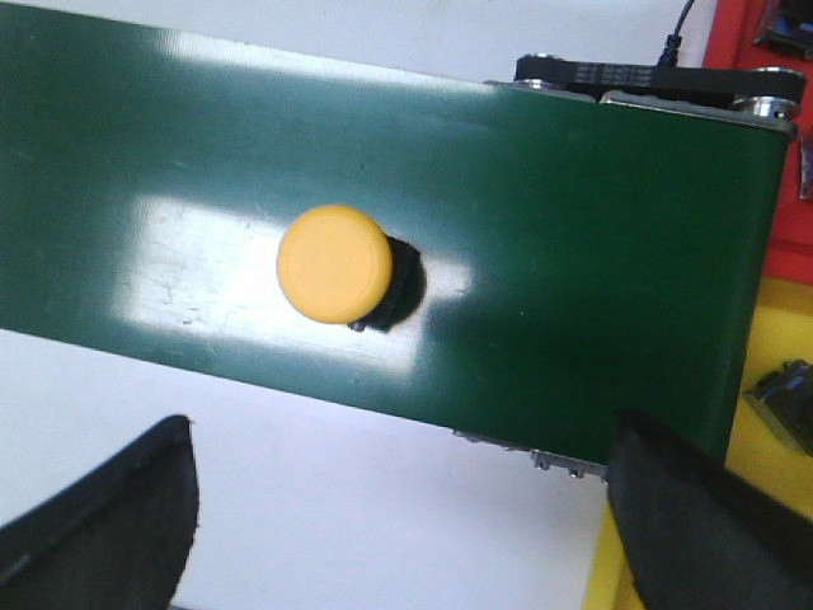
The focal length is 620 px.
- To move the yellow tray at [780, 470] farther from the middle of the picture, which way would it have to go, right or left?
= right
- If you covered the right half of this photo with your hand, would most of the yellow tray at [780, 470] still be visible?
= no
